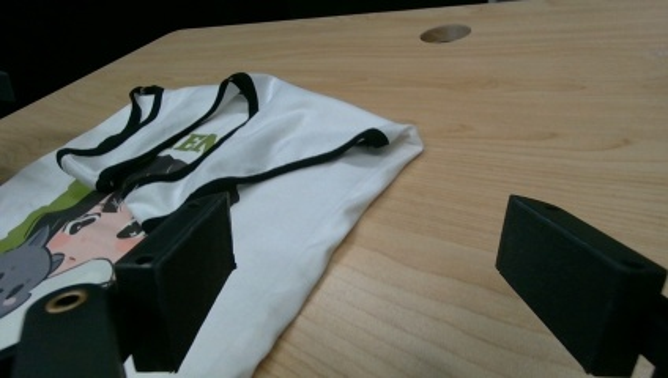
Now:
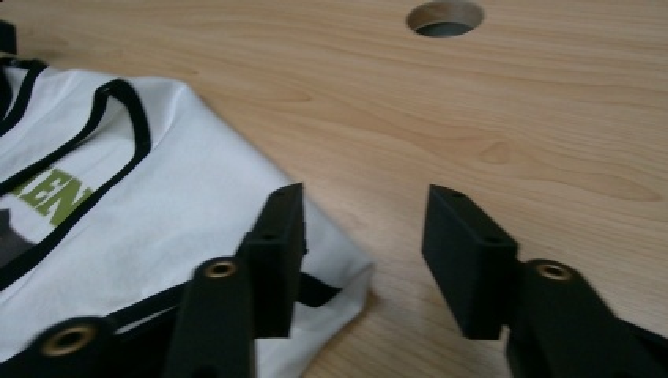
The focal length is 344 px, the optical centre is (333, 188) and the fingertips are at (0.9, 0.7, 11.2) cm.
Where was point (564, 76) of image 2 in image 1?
[527, 48]
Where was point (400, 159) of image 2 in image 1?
[432, 95]
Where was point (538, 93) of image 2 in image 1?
[511, 57]
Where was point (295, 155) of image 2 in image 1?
[364, 102]
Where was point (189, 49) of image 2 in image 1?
[267, 68]
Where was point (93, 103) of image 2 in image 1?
[219, 89]
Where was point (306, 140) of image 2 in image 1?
[369, 95]
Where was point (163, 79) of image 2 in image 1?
[262, 74]
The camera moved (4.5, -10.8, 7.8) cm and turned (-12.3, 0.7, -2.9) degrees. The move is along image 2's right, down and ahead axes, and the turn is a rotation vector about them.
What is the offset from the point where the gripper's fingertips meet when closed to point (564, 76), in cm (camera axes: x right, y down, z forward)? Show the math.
Same point in image 1: (527, 48)
Lens distortion: small
Without the rotation = (527, 48) rotated by (12.3, -0.7, 2.9) degrees = (554, -35)
Parallax in y = -35 - 76 = -111 px
Pixels from centre = -35 - 188 = -223 px
Depth = (focal length · move down - pixels from centre · move ahead) / parallax = (344 · (-10.8) - (-223) · 7.8) / (-111) = (-3715.2 - (-1739.4)) / (-111) = -1975.8 / (-111) = 17.8 cm
Right of the camera ≈ 12.1 cm
Down from the camera ≈ -5.9 cm
Offset = (right, down, depth) - fingertips = (12.1, -5.9, 17.8) - (0.9, 0.7, 11.2) = (11.2, -6.6, 6.6) cm
Would closing now pinch that exact spot? no
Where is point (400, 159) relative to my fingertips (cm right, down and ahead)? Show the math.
Same point in image 1: (432, 95)
Lens distortion: small
Without the rotation = (432, 95) rotated by (12.3, -0.7, 2.9) degrees = (443, 16)
Parallax in y = 16 - 159 = -143 px
Pixels from centre = 16 - 188 = -172 px
Depth = (focal length · move down - pixels from centre · move ahead) / parallax = (344 · (-10.8) - (-172) · 7.8) / (-143) = (-3715.2 - (-1341.6)) / (-143) = -2373.6 / (-143) = 16.6 cm
Right of the camera = (x - centre x) · depth / focal length = (400 - 333) · 16.6 / 344 = 3.2 cm
Down from the camera = (y - centre y) · depth / focal length = (159 - 188) · 16.6 / 344 = -1.4 cm
Offset = (right, down, depth) - fingertips = (3.2, -1.4, 16.6) - (0.9, 0.7, 11.2) = (2.3, -2.1, 5.4) cm
Would closing now pinch that exact spot? no
